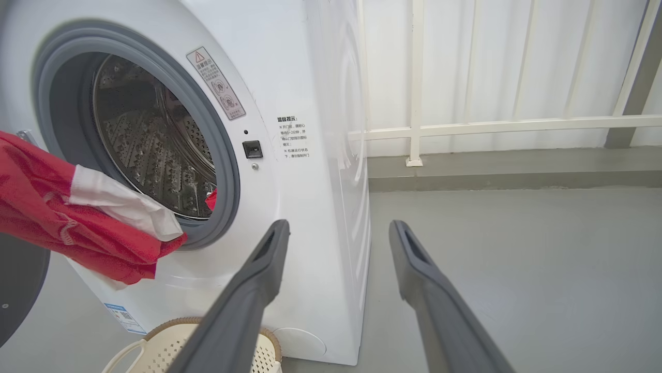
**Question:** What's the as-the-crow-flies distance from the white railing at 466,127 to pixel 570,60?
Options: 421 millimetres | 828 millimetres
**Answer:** 421 millimetres

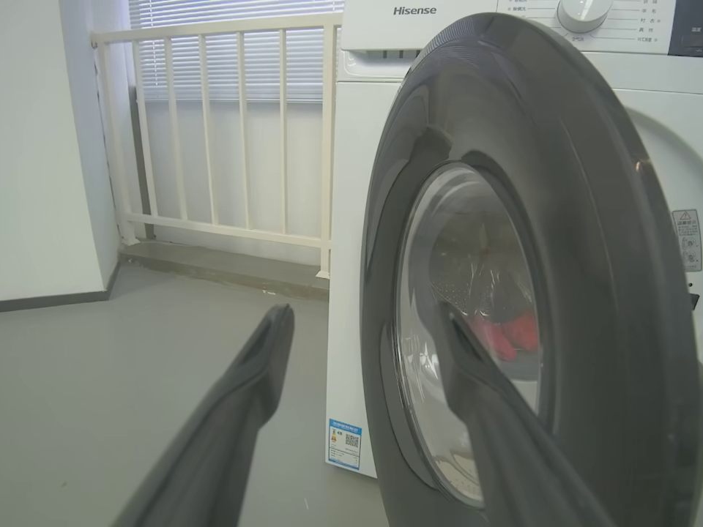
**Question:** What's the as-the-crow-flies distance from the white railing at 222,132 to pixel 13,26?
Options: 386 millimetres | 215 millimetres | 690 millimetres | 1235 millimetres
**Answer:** 690 millimetres

